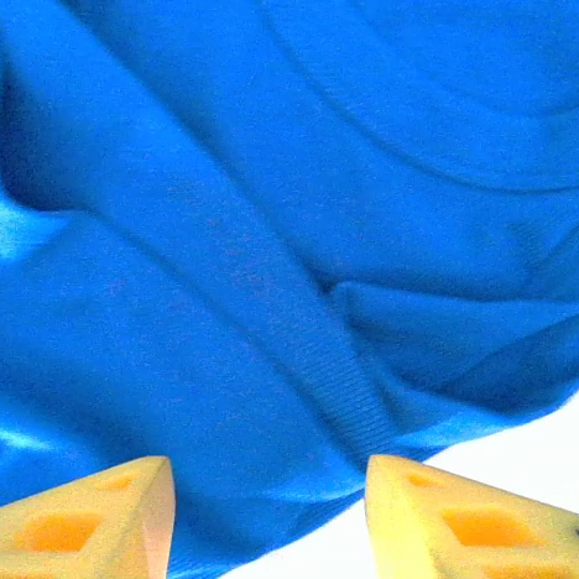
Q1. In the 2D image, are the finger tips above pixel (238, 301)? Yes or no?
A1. No.

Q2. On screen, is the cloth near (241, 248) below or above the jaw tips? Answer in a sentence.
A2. In the picture, the cloth near (241, 248) is above the jaw tips.

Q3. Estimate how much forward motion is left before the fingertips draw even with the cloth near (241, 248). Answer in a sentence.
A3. Measured along the approach axis, the fingertips are short of the cloth near (241, 248) by 7.9 centimetres.

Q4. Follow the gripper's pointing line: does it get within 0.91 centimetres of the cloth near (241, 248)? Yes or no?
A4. no

